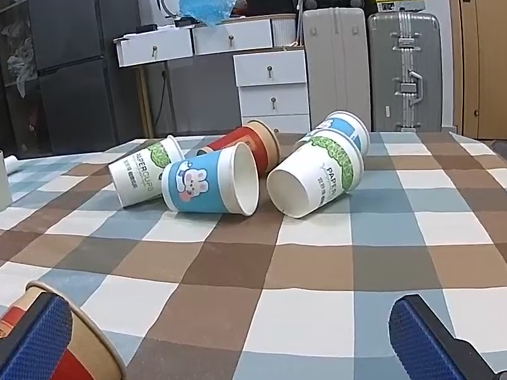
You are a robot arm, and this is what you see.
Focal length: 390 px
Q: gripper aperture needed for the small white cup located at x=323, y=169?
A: Roughly 6.1cm.
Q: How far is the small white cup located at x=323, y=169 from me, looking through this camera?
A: Roughly 36.2cm.
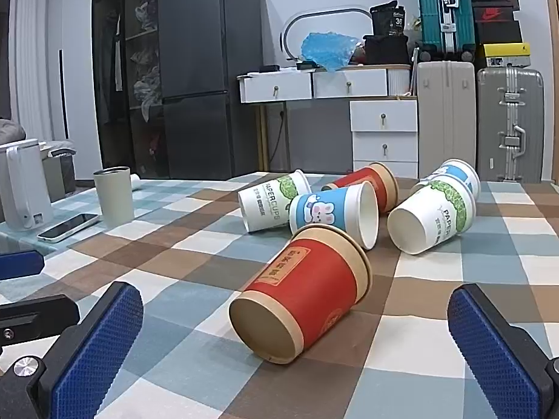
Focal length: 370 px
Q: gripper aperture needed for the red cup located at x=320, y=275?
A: Roughly 6.0cm.
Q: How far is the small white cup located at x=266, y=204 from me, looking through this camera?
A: Roughly 45.2cm.
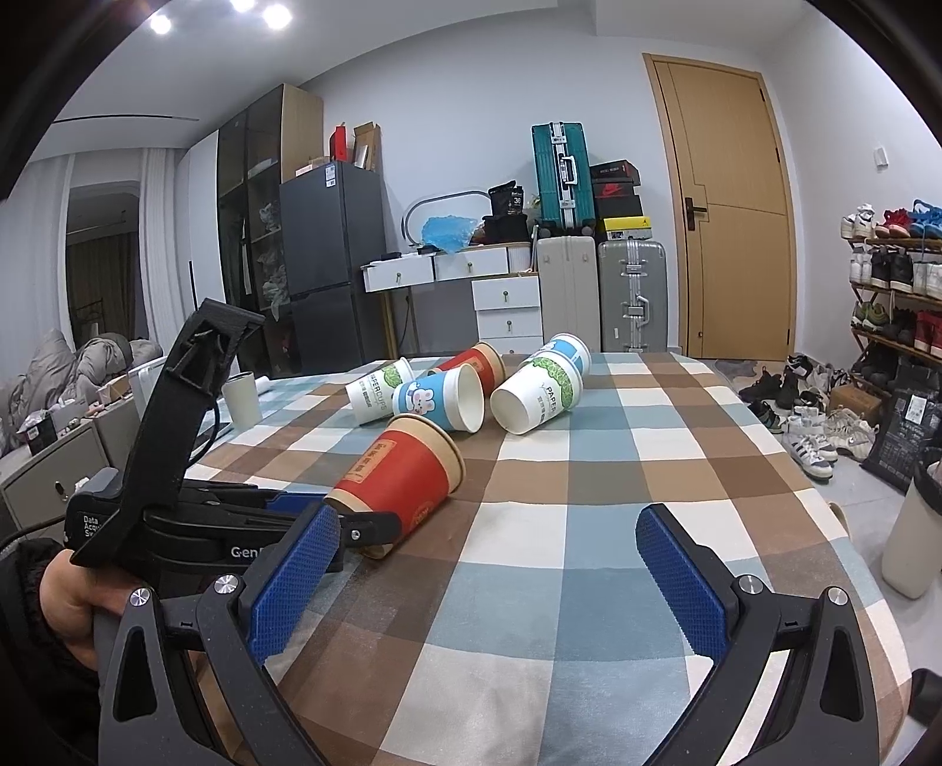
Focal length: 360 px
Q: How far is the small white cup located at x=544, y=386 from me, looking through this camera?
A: Roughly 36.5cm.
